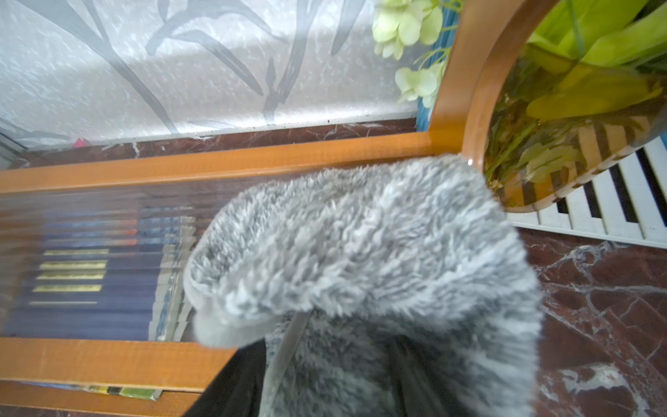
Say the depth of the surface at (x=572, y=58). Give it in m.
0.140 meters
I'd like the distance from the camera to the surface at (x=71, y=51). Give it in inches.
14.0 inches
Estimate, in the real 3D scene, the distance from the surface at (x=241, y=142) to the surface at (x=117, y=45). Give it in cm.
20.9 centimeters
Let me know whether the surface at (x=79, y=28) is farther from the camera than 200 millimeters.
yes
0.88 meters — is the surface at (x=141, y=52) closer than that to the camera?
yes
